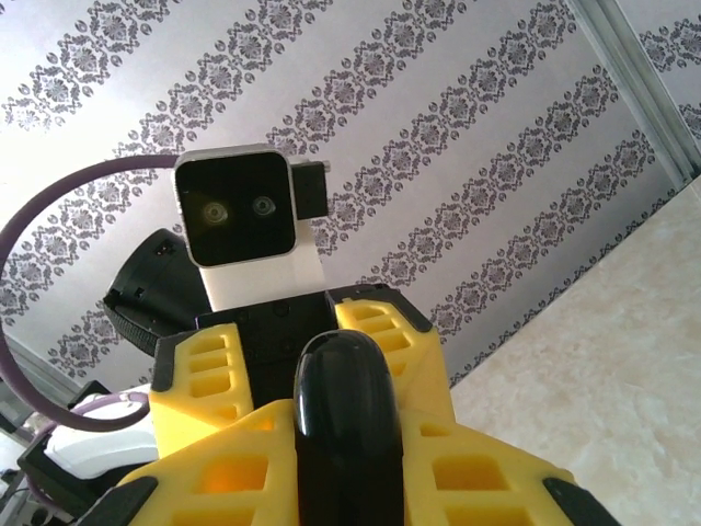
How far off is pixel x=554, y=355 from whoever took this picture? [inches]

24.9 inches

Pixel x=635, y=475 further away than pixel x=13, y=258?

no

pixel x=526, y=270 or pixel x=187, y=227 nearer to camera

pixel x=187, y=227

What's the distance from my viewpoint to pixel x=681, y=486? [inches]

16.0 inches

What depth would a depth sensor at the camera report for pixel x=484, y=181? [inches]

28.1 inches

